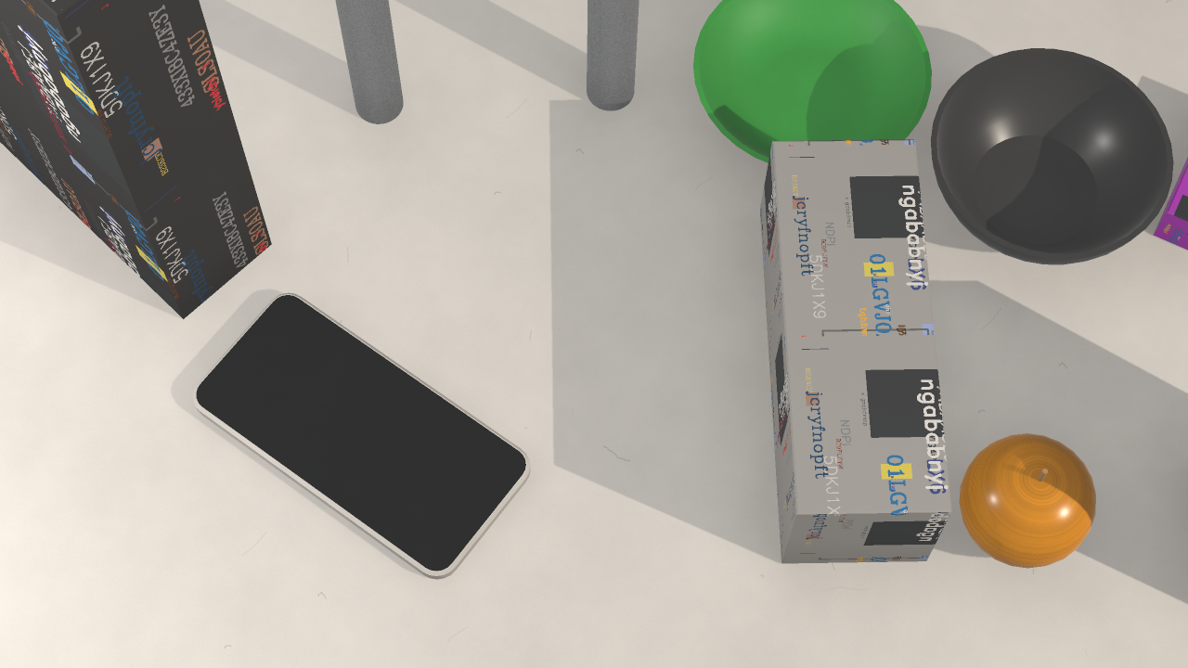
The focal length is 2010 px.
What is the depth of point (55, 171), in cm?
98.1
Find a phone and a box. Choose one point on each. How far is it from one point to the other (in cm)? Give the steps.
Phone: at (363, 434), depth ≈ 96.8 cm
Box: at (852, 353), depth ≈ 91.9 cm
Gap across the image ≈ 23.3 cm
Depth gap = 96.8 − 91.9 = 4.9 cm
Straight-line distance = √(gap across the image² + depth gap²) = √(23.3² + 4.9²) = 23.8 cm
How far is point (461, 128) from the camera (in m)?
1.048
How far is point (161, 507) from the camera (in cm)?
96.0
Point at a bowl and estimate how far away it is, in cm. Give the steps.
Pixel: (811, 71)
Edge pixels: (695, 81), (931, 81)
Apparent size = 931 − 695 = 236 px
Real size ≈ 12.1 cm
Distance from the camera = focal length × real size ÷ apparent size = 2010 × 12.1 ÷ 236 = 103.1 cm
